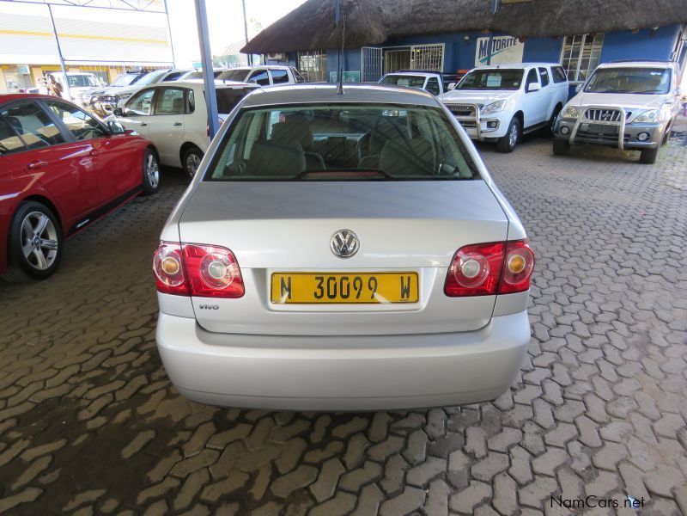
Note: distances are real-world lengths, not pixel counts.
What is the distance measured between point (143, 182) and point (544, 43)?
14.2 m

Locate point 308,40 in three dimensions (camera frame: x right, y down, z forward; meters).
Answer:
(-1.42, -8.87, 18.20)

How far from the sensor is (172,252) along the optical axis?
1.80 m

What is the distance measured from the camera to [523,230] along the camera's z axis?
1880mm

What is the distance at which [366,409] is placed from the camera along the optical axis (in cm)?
187

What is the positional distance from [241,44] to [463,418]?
2161 inches

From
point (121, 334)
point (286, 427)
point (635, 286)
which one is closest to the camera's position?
point (286, 427)

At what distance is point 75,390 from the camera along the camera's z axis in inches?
105

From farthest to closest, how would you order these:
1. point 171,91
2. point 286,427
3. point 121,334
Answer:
point 171,91 → point 121,334 → point 286,427

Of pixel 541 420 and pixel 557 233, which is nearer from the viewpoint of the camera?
pixel 541 420

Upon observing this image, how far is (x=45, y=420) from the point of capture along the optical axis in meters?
2.42

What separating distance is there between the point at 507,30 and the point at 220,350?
1615cm

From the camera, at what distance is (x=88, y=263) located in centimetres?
444

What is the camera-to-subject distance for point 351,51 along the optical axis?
18.1m

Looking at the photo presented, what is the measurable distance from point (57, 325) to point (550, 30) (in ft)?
51.1

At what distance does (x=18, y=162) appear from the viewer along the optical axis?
12.5 feet

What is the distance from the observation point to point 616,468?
210 cm

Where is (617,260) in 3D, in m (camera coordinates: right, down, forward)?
(2.75, 0.02, 4.48)

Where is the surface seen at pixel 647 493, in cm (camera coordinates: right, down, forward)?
(136, 105, 198)

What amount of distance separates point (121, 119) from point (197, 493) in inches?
292

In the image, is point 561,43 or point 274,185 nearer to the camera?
point 274,185

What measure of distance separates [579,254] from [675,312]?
1.23m

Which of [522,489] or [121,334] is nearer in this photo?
[522,489]
